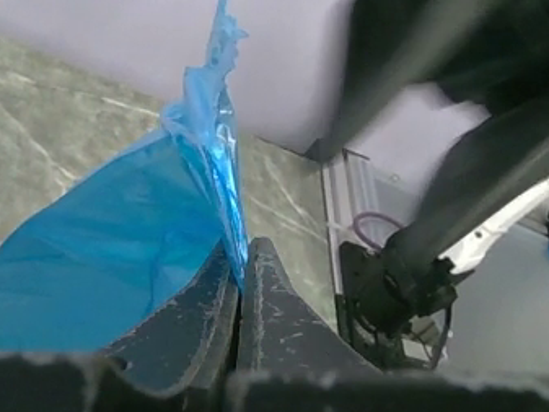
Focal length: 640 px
the depth at the spot at pixel x=527, y=248 (inches)? Round it. Reply in plain English.

That's 41 inches.

For this image, determine the depth of the spot at pixel x=496, y=305. In inches, please. Round it. Reply in plain English.

I'd say 36 inches.

Where along the depth axis is the spot at pixel x=303, y=35, counting from the camera (inches)? Round it. Reply in plain English.

Around 32 inches.

Can you tell if the spot at pixel x=4, y=59 is more than 20 inches away from the camera?

yep

Give the depth of the spot at pixel x=535, y=142 relative to the camera. In inches, please. Round it. Reply in plain English.

8 inches.

Need the closer of the spot at pixel x=509, y=337 and the spot at pixel x=310, y=333 to the camera. Reply in plain English.

It looks like the spot at pixel x=310, y=333 is nearer.

